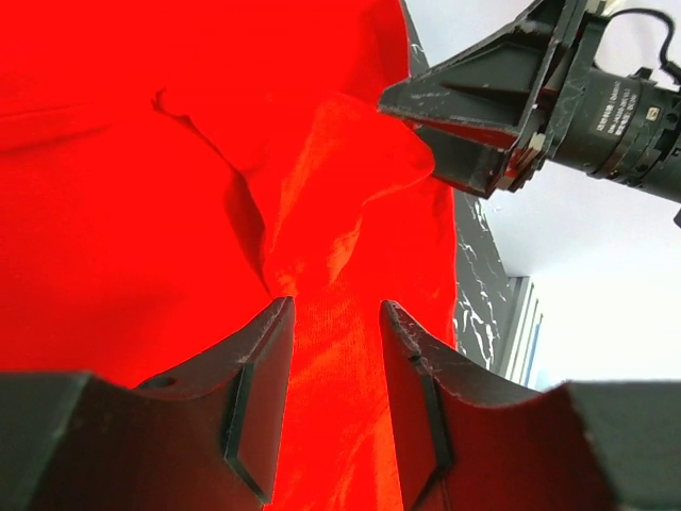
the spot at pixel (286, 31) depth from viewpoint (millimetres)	237
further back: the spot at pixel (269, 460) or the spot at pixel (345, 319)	spot at pixel (345, 319)
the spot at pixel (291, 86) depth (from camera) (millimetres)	229
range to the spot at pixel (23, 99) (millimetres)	134
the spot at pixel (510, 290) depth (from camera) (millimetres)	513
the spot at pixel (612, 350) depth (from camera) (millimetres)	612
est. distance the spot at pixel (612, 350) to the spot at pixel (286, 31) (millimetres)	634
